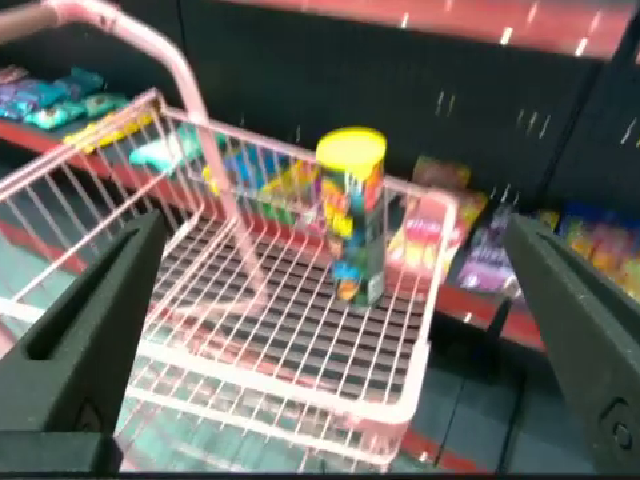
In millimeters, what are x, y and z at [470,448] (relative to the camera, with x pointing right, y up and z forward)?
(315, -439, 906)

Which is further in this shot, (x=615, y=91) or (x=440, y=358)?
(x=440, y=358)

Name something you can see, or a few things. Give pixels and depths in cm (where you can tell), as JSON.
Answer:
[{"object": "can", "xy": [354, 219], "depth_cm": 45.6}, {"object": "cart", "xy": [79, 212]}]

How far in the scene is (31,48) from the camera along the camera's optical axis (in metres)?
1.298

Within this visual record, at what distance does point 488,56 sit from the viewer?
761mm

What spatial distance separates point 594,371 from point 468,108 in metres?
0.816

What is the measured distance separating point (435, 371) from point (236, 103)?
79.6 centimetres

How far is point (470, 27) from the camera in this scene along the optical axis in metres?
0.463

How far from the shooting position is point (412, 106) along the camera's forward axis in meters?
0.867

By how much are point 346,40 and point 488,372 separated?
31.38 inches

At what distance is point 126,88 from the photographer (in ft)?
3.911

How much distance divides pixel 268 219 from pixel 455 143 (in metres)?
0.404

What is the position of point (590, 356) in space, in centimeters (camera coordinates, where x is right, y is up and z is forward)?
(5.6, -2.4, 9.0)

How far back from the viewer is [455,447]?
90.5 centimetres

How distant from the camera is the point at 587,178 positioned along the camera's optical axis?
2.629 ft

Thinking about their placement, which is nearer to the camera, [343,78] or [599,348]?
[599,348]

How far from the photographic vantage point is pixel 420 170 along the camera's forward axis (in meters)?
0.924

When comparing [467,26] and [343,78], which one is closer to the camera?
[467,26]
